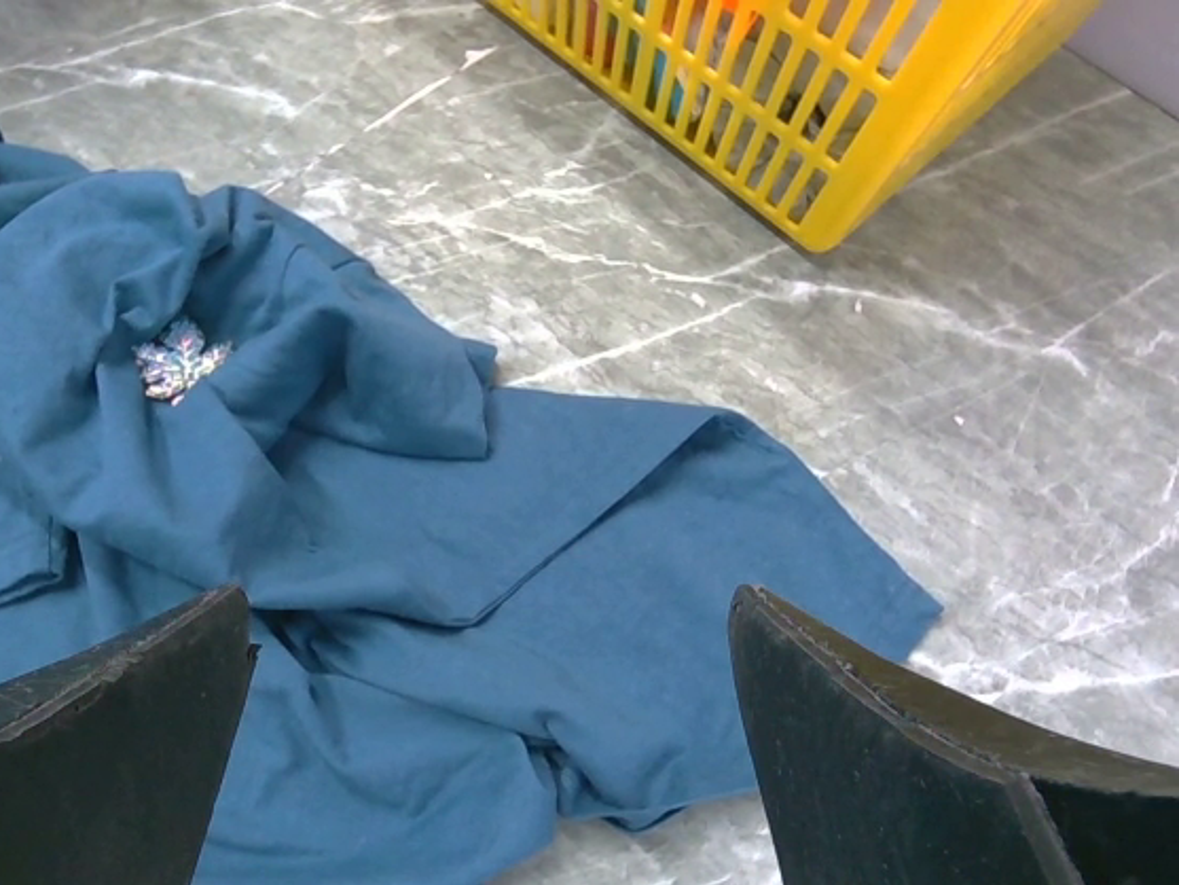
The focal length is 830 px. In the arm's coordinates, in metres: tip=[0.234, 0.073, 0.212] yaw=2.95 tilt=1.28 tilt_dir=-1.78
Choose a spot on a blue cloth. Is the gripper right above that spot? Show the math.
Blue cloth: pixel (490, 576)
Where the gripper would land: (482, 738)
Offset right in the image ≈ 0.002 m
Offset up in the image ≈ 0.071 m
Image right, in the arm's axes = (cos(yaw), sin(yaw)) = (cos(2.95), sin(2.95)) = (-0.982, 0.190)
Image up, in the arm's axes = (-sin(yaw), cos(yaw)) = (-0.190, -0.982)
Move = offset right × image right + offset up × image up = 0.002 × (-0.982, 0.190) + 0.071 × (-0.190, -0.982) = (-0.015, -0.069) m
Goal = tip + move = (0.234, 0.073) + (-0.015, -0.069) = (0.219, 0.004) m
Length of the move = √((-0.015)² + (-0.069)²) = 0.071 m
Lined up (within 0.02 m)? 0.071 ≥ 0.02, so no
